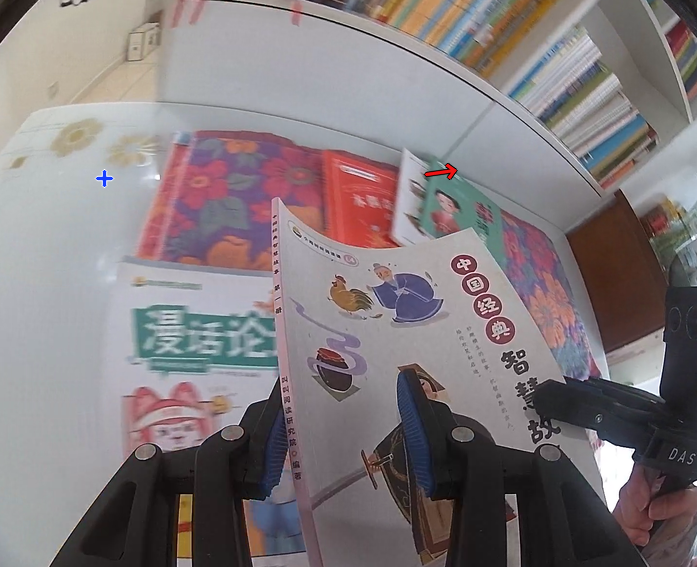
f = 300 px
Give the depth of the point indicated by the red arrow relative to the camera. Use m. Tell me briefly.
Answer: Maybe 0.529m.
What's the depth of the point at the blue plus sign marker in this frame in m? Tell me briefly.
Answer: Approximately 0.241m.
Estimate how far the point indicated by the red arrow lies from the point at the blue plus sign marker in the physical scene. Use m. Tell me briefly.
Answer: Just about 0.569m.
